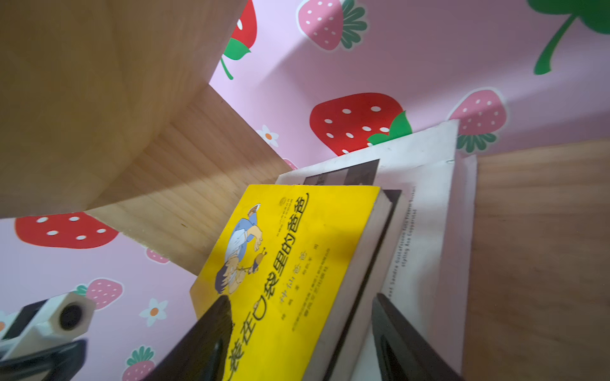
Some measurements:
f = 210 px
Held up as a printed transparency and seen from its printed side, which side of the yellow cartoon book at (289, 261) would the thick white book at (420, 271) be on, right or left?
Answer: right
Turn the photo upside down with a half-turn. Is the yellow cartoon book at (289, 261) then to the left or right of the thick white book at (420, 271)?
Answer: right
